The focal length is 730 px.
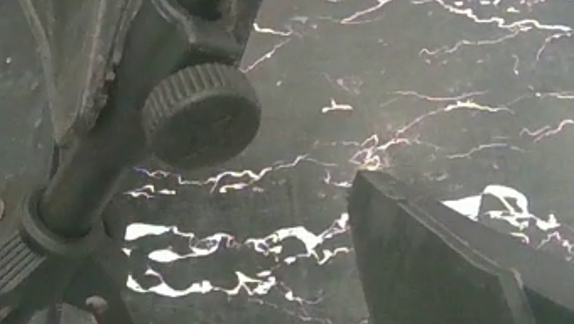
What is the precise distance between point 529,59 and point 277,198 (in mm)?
164

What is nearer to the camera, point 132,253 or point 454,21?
point 132,253

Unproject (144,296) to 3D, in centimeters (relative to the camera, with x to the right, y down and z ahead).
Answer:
(-7.1, 6.7, 36.4)

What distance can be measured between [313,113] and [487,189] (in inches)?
3.82

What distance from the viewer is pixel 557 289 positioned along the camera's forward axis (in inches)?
3.60

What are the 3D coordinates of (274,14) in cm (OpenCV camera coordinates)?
(-0.8, -9.2, 45.6)

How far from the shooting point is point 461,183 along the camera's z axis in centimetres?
39.4

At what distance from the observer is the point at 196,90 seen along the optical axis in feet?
0.44

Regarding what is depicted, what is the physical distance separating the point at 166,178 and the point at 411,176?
128 millimetres

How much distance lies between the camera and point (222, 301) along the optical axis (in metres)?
0.36

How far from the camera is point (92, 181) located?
0.16 metres

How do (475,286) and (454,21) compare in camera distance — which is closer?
(475,286)

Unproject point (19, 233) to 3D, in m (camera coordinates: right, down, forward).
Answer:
(-0.065, 0.018, 0.172)

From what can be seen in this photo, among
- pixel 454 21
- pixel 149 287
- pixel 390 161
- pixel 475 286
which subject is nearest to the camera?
pixel 475 286

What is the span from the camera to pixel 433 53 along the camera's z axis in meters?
0.44

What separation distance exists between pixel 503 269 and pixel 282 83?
33.7cm

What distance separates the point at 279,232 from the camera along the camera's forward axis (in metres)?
0.38

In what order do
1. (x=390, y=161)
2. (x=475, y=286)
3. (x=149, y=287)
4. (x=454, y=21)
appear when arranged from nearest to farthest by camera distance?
(x=475, y=286) < (x=149, y=287) < (x=390, y=161) < (x=454, y=21)

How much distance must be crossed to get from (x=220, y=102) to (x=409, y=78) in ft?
1.00

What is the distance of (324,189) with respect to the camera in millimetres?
393

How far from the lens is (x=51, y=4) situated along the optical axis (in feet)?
0.54

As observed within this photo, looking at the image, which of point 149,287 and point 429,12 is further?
point 429,12

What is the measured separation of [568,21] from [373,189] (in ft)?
1.14
